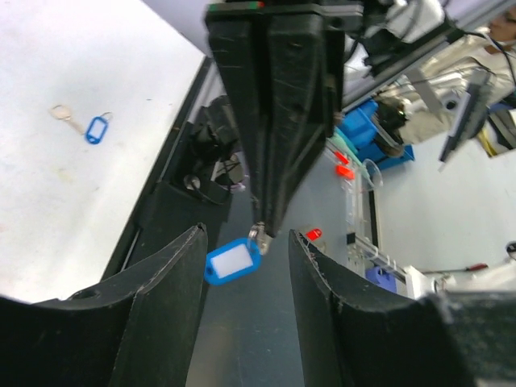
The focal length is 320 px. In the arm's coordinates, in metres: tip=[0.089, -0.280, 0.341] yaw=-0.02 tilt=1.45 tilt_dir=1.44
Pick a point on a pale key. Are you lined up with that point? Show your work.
Pale key: pixel (60, 113)
Where the gripper would land, going straight down: (64, 316)
Offset right in the image ≈ -0.083 m
Offset up in the image ≈ 0.260 m
Image right, in the arm's axes = (cos(yaw), sin(yaw)) = (cos(-0.02), sin(-0.02)) = (1.000, -0.020)
Image up, in the arm's axes = (-sin(yaw), cos(yaw)) = (0.020, 1.000)
Move = offset right × image right + offset up × image up = -0.083 × (1.000, -0.020) + 0.260 × (0.020, 1.000) = (-0.078, 0.262) m
New position = tip + move = (0.089, -0.280) + (-0.078, 0.262) = (0.011, -0.018) m
Length of the move = √((-0.078)² + 0.262²) = 0.273 m
Lined up (within 0.02 m)? 0.273 ≥ 0.02, so no
